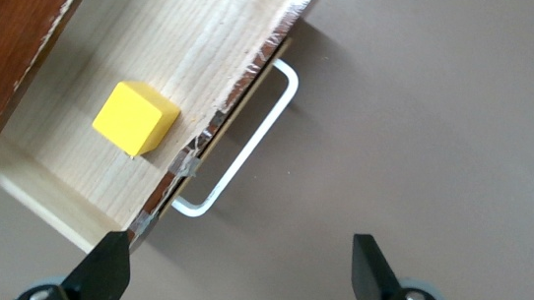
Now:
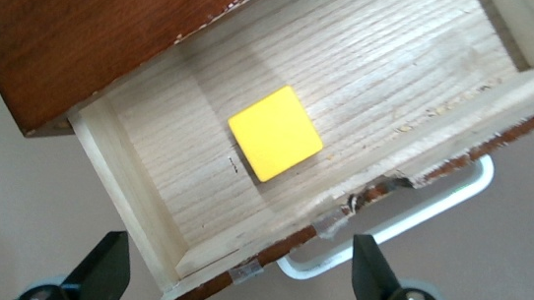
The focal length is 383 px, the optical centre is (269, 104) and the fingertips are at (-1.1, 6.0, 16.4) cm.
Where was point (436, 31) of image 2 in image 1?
out of view
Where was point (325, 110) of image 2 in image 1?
[175, 86]
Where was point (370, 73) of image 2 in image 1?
[193, 44]
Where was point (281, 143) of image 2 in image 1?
[133, 125]
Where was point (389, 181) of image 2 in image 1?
[214, 116]
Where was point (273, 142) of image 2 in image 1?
[128, 126]
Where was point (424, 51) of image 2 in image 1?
[224, 11]
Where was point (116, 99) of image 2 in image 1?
[29, 146]
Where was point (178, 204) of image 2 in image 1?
[106, 202]
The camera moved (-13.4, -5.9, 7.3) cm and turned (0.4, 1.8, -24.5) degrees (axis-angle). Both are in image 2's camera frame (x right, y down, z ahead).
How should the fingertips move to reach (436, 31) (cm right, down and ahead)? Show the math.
In image 1: out of view, so can't triangulate
Depth ~ 29.3 cm
Right of the camera = (x - centre x) * depth / focal length = (436 - 269) * 29.3 / 383 = 12.8 cm
Down from the camera = (y - centre y) * depth / focal length = (31 - 104) * 29.3 / 383 = -5.6 cm
Offset = (right, down, depth) - fingertips = (12.8, -5.6, 29.3) - (-1.1, 6.0, 16.4) = (13.9, -11.6, 12.9) cm
If I closed now, would that point be between the fingertips? no
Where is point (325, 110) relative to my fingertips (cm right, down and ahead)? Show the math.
In image 1: (175, 86)
Lens distortion: small
With the camera's turn undone = (175, 86) rotated by (-0.4, -1.8, 24.5) degrees = (178, 48)
Shift in x = 178 - 325 = -147 px
Pixels from centre = 178 - 269 = -91 px
Depth = (focal length * move right - pixels from centre * move ahead) / shift = (383 * (-13.4) - (-91) * 7.3) / (-147) = (-5132.2 - (-664.3)) / (-147) = -4467.9 / (-147) = 30.4 cm
Right of the camera = (x - centre x) * depth / focal length = (325 - 269) * 30.4 / 383 = 4.4 cm
Down from the camera = (y - centre y) * depth / focal length = (110 - 104) * 30.4 / 383 = 0.5 cm
Offset = (right, down, depth) - fingertips = (4.4, 0.5, 30.4) - (-1.1, 6.0, 16.4) = (5.5, -5.5, 14.0) cm
If I closed now, would that point be between the fingertips? no
